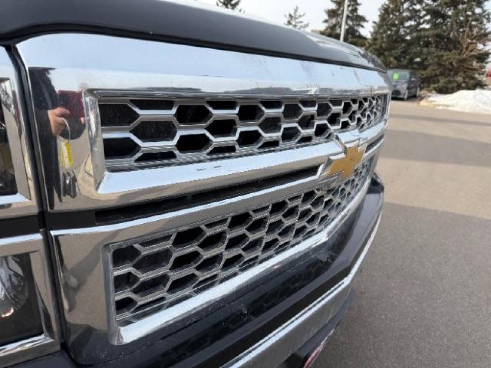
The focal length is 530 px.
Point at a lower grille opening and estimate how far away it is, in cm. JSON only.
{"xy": [219, 248], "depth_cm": 163.7}
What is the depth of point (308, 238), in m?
2.112
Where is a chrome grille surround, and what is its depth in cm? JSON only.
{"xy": [161, 183], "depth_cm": 134.3}
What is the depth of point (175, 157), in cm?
141.4
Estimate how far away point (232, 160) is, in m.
1.522
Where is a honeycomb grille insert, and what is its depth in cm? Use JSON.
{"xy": [222, 126], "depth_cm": 154.4}
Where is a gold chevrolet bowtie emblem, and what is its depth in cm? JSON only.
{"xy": [346, 161], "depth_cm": 204.2}
